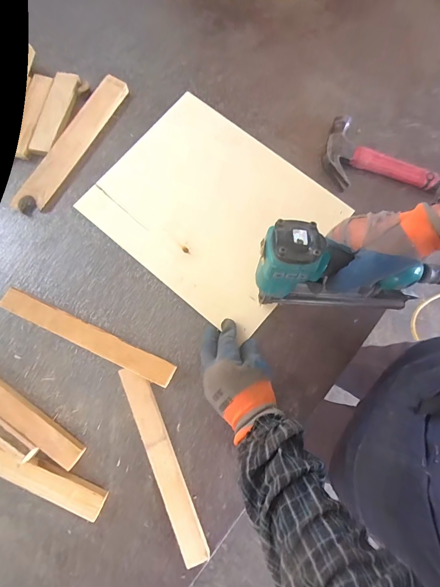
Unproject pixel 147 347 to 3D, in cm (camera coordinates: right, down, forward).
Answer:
(-11.4, 8.6, 50.4)

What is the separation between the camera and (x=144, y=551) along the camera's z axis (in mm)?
460

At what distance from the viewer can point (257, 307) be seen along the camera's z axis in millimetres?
494

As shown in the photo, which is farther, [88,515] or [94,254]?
[94,254]

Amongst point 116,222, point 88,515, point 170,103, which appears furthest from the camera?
point 170,103

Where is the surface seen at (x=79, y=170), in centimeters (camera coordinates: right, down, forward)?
(-24.5, -21.4, 55.9)

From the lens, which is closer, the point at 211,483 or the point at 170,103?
the point at 211,483

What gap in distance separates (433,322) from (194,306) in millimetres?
1251

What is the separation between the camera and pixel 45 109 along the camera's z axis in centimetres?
57.2

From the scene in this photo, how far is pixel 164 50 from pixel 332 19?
1.073 feet

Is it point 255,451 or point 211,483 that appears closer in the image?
point 255,451

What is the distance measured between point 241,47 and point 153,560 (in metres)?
0.885

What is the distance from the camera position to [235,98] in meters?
0.582

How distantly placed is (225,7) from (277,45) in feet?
0.438

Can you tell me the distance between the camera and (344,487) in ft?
1.965

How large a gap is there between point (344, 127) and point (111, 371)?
0.553m

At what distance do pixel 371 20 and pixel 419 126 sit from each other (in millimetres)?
234

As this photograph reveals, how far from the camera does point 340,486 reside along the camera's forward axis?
0.615 meters

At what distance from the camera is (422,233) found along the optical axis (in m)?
0.330

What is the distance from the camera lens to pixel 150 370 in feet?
1.513

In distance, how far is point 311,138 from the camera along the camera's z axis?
1.861 ft

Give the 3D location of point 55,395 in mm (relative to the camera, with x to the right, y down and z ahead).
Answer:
(-250, 154, 485)

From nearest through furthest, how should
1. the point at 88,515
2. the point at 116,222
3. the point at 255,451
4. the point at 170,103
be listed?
the point at 255,451 → the point at 88,515 → the point at 116,222 → the point at 170,103
